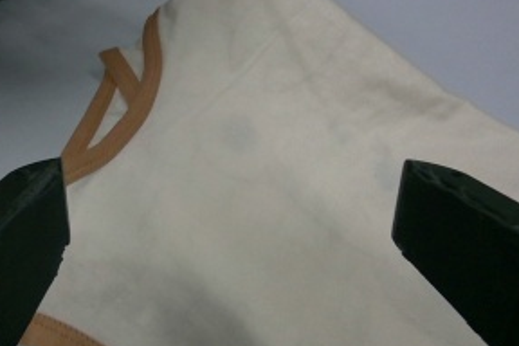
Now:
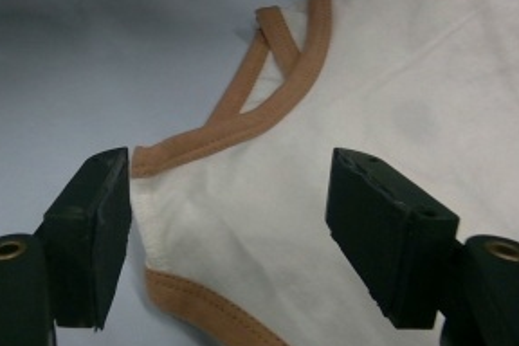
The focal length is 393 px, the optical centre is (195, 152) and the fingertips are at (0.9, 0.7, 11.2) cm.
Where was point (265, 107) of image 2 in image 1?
[107, 140]
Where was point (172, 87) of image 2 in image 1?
[26, 134]
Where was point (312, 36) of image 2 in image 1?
[148, 71]
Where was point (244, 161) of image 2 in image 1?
[86, 193]
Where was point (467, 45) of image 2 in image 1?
[276, 61]
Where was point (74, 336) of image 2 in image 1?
out of view
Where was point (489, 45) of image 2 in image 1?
[293, 58]
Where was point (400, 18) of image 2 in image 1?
[219, 45]
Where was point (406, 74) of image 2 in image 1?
[230, 92]
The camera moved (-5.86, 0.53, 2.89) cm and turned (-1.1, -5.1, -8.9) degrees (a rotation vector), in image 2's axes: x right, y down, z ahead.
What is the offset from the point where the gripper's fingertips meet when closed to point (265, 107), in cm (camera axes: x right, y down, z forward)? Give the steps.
In image 1: (107, 140)
Lens distortion: small
Without the rotation = (107, 140) rotated by (1.1, 5.1, 8.9) degrees = (146, 122)
Parallax in x = 146 - 265 = -119 px
Pixels from centre = 146 - 195 = -49 px
Depth = (focal length · move right - pixels from centre · move ahead) / parallax = (393 · (-5.86) - (-49) · 2.89) / (-119) = (-2302.98 - (-141.61)) / (-119) = -2161.37 / (-119) = 18.2 cm
Right of the camera = (x - centre x) · depth / focal length = (265 - 195) · 18.2 / 393 = 3.2 cm
Down from the camera = (y - centre y) · depth / focal length = (107 - 152) · 18.2 / 393 = -2.1 cm
Offset = (right, down, depth) - fingertips = (3.2, -2.1, 18.2) - (0.9, 0.7, 11.2) = (2.3, -2.8, 7.0) cm
Between the fingers? no
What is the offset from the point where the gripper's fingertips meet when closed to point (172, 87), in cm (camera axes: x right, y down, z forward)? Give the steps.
In image 1: (26, 134)
Lens distortion: small
Without the rotation = (26, 134) rotated by (1.1, 5.1, 8.9) degrees = (71, 105)
Parallax in x = 71 - 172 = -101 px
Pixels from centre = 71 - 195 = -124 px
Depth = (focal length · move right - pixels from centre · move ahead) / parallax = (393 · (-5.86) - (-124) · 2.89) / (-101) = (-2302.98 - (-358.36)) / (-101) = -1944.62 / (-101) = 19.3 cm
Right of the camera = (x - centre x) · depth / focal length = (172 - 195) · 19.3 / 393 = -1.1 cm
Down from the camera = (y - centre y) · depth / focal length = (87 - 152) · 19.3 / 393 = -3.2 cm
Offset = (right, down, depth) - fingertips = (-1.1, -3.2, 19.3) - (0.9, 0.7, 11.2) = (-2.0, -3.9, 8.1) cm
Between the fingers? no
